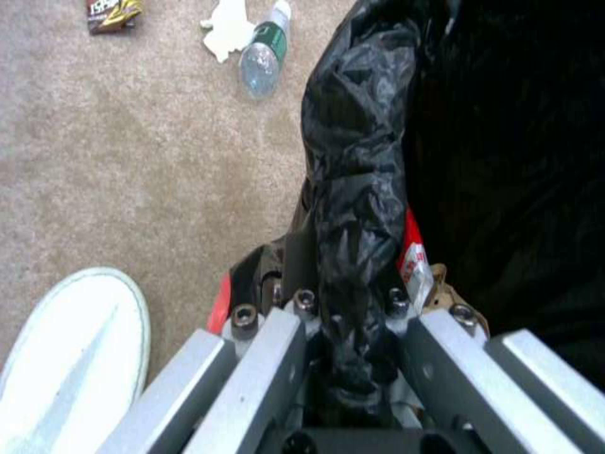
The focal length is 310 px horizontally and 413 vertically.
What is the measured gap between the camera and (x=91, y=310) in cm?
28.4

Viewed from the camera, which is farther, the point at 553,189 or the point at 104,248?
the point at 104,248

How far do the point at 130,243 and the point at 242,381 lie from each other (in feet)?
1.075

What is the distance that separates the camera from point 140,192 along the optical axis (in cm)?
36.9

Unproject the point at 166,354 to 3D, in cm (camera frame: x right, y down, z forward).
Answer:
(-14.1, 10.1, 32.0)

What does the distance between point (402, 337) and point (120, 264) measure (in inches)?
13.06

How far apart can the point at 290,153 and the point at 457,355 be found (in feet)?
1.356

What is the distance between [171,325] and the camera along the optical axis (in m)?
0.331

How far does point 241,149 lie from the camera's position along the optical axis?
1.449 ft

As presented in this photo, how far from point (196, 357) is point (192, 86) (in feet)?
1.420

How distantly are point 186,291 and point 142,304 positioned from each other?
50mm

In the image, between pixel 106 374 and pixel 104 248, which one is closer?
pixel 106 374

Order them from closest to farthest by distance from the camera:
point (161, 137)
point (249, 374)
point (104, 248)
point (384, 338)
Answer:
1. point (249, 374)
2. point (384, 338)
3. point (104, 248)
4. point (161, 137)

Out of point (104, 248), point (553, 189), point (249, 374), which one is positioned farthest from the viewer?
point (104, 248)

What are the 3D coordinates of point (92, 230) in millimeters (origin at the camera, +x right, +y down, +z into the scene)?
(-229, 4, 336)

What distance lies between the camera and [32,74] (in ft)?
1.215

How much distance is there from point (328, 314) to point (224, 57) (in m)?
0.464

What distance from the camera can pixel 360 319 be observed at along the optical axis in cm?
9.3

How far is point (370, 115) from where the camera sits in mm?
106

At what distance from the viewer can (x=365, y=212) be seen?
0.331 ft

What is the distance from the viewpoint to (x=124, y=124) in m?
0.391

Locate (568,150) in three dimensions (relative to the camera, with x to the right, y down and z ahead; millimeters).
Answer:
(151, -32, 172)
